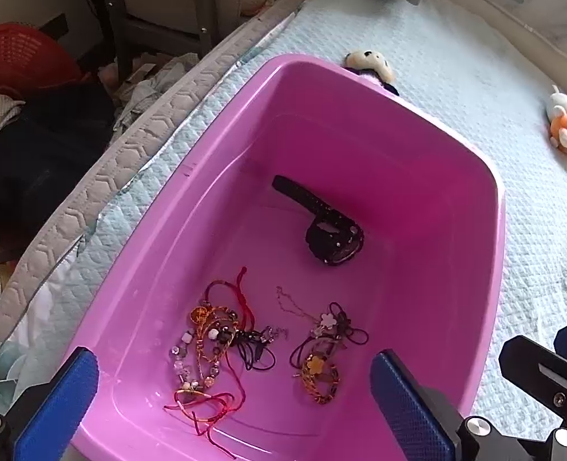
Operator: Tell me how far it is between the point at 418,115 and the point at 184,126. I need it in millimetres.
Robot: 314 mm
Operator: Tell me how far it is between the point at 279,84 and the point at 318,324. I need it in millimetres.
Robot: 258 mm
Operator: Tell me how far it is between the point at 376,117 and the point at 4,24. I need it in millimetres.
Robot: 879 mm
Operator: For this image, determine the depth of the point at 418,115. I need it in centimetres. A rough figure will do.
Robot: 30 cm
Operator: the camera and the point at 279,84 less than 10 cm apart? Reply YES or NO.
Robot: NO
